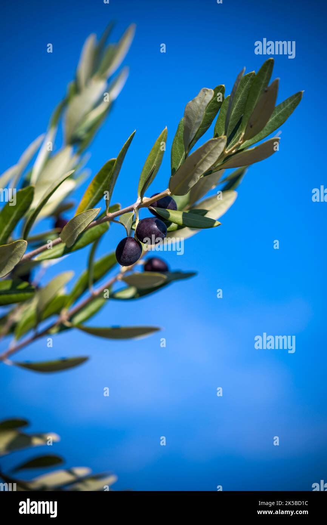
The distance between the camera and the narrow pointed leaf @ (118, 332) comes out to 35.1 cm.
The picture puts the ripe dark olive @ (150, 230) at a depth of 25.1 cm.
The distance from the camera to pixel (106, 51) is 45.2 cm.
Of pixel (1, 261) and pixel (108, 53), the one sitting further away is pixel (108, 53).
